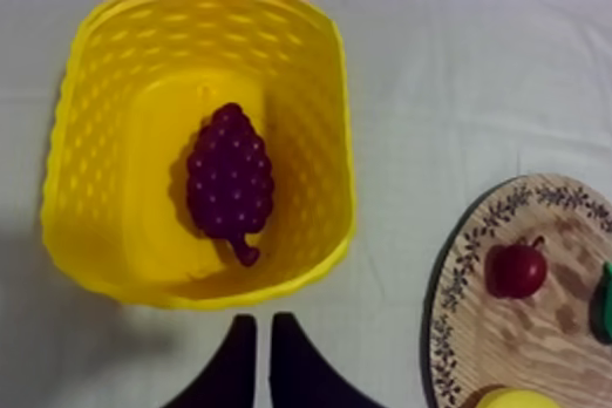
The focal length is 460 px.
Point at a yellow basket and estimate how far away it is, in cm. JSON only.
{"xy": [172, 56], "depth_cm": 37.8}
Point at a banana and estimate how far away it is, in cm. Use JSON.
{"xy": [509, 407], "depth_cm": 32.2}
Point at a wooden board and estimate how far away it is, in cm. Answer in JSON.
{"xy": [517, 344], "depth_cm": 37.1}
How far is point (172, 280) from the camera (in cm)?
36.3
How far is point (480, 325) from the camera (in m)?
0.37
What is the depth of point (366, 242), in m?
0.39
